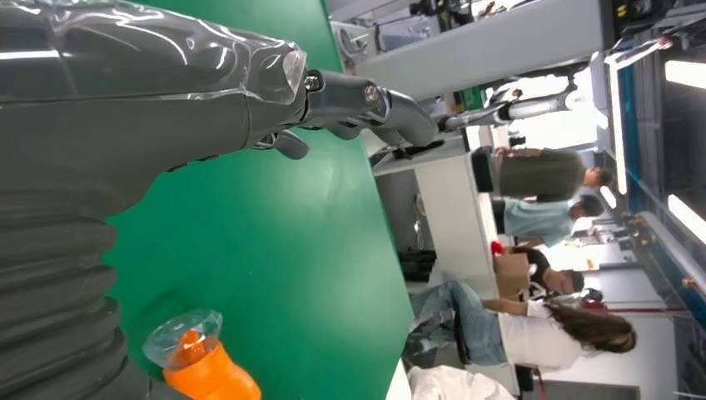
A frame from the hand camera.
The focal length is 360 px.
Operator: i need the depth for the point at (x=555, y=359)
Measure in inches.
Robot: about 71.6 in
